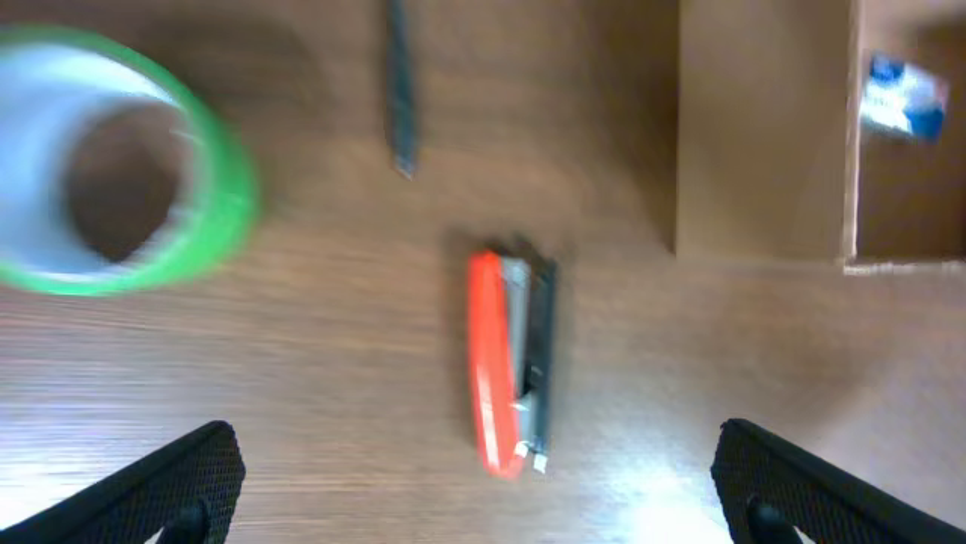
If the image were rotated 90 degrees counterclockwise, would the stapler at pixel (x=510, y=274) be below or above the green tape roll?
Above
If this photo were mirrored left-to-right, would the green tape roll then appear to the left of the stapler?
No
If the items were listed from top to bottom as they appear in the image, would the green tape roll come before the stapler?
Yes
